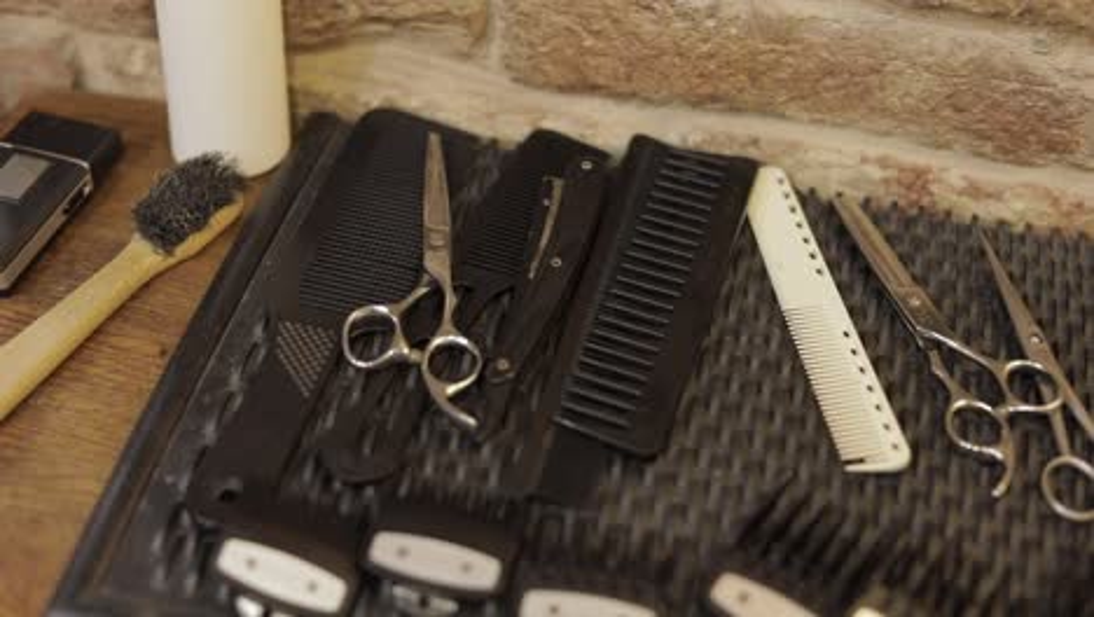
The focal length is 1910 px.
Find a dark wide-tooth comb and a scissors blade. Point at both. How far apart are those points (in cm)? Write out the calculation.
Dark wide-tooth comb: at (651, 293), depth ≈ 96.7 cm
Scissors blade: at (894, 276), depth ≈ 98.1 cm
Gap across the image ≈ 12.6 cm
Depth gap = 98.1 - 96.7 = 1.4 cm
Distance = sqrt(gap across the image^2 + depth gap^2) = sqrt(12.6^2 + 1.4^2) = 12.7 cm
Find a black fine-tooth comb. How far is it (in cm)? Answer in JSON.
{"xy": [480, 290], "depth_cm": 96.0}
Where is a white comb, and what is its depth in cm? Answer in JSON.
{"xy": [824, 333], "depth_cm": 96.2}
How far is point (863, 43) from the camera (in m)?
1.010
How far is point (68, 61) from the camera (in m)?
1.104
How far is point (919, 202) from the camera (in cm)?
106.6
